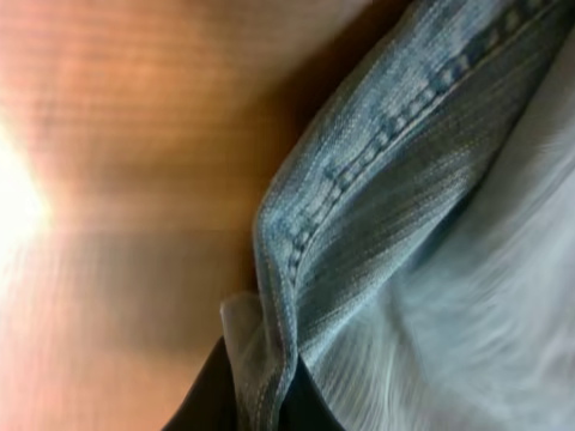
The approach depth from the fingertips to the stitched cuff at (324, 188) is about 1 cm.
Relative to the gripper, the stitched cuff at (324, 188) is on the right.
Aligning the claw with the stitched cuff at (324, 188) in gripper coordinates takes 2 cm to the right and 4 cm up.
